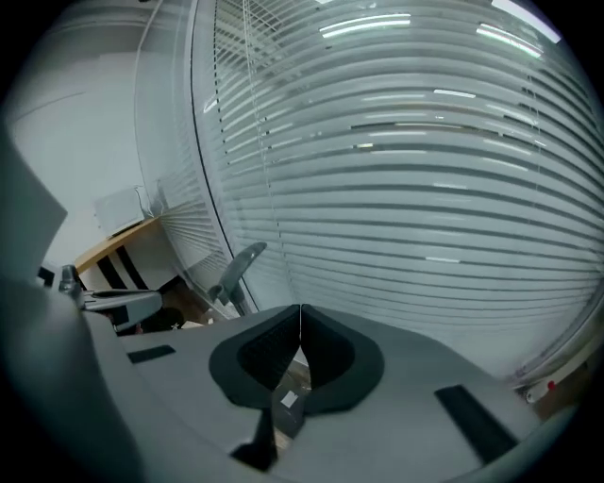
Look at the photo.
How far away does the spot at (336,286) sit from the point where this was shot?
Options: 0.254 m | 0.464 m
0.254 m
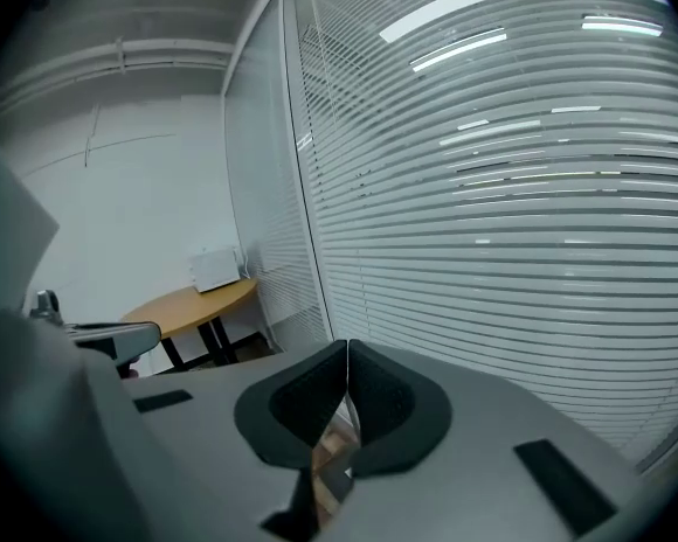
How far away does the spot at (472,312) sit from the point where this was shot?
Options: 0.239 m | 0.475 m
0.239 m
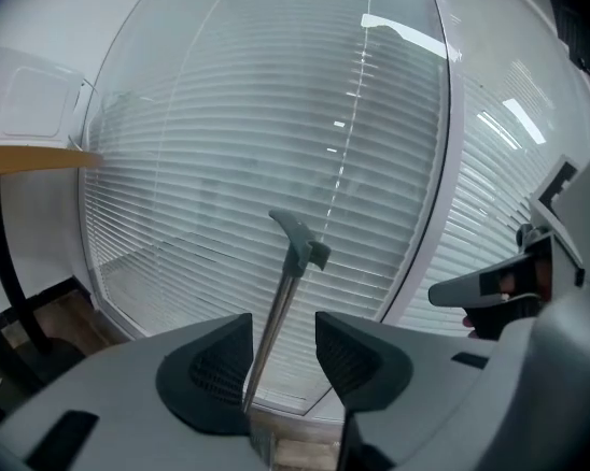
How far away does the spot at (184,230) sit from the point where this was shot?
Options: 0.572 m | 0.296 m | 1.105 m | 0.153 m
0.296 m
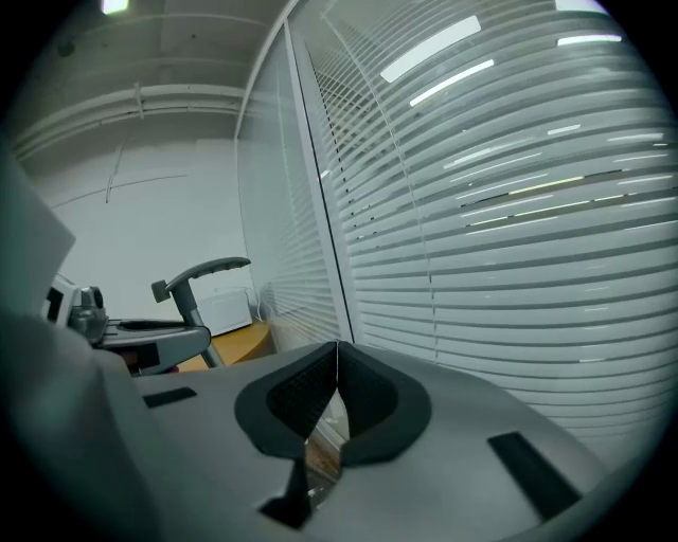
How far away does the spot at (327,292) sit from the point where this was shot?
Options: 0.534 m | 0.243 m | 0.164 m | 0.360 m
0.360 m
